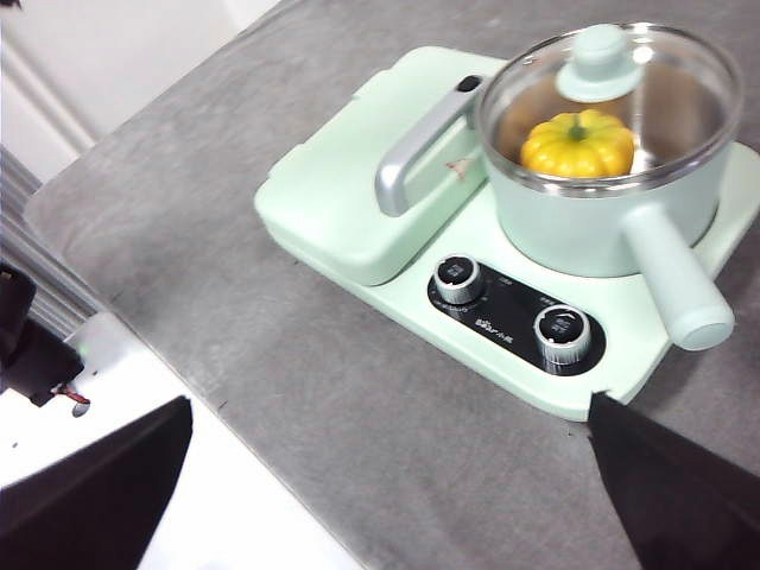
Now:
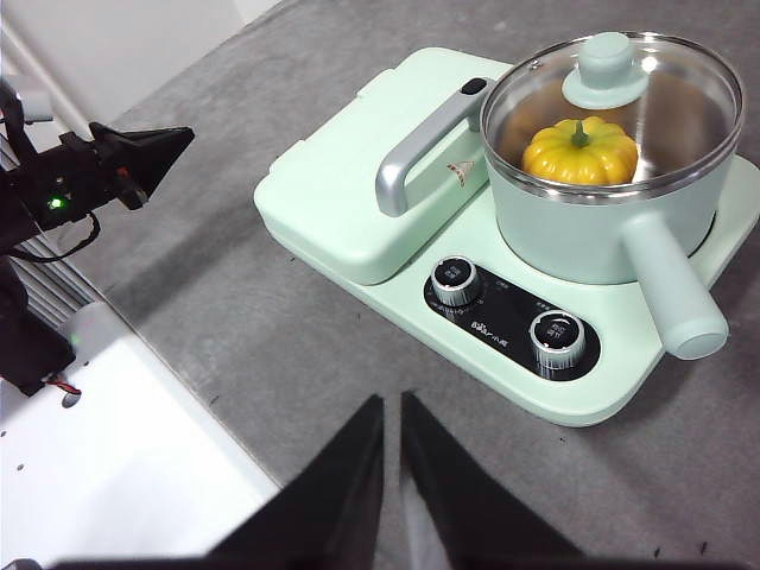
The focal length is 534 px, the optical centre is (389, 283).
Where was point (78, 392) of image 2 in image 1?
[88, 402]
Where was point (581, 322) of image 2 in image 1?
[586, 316]
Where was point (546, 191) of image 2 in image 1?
[546, 186]
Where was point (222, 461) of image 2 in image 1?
[232, 466]
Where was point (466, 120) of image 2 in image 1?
[462, 118]
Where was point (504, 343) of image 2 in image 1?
[509, 340]
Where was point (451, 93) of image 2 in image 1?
[447, 91]
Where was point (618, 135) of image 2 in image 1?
[616, 127]
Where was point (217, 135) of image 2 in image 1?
[217, 142]
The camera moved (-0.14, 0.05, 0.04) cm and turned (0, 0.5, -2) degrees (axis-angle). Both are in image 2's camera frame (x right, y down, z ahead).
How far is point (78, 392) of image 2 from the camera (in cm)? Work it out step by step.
Match in image 1: (88, 402)
Lens distortion: small
Corrected for the turn = (88, 402) rotated by (0, -0.5, 2) degrees = (78, 392)
Disparity in x = 78 - 78 = 0 px, too small to triangulate
Depth by eye: about 50.7 cm
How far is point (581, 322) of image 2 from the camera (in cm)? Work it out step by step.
Match in image 1: (586, 316)
Lens distortion: small
Corrected for the turn = (586, 316) rotated by (0, -0.5, 2) degrees = (579, 323)
Disparity in x = 579 - 581 = -2 px, too small to triangulate
Depth by eye: about 34.9 cm
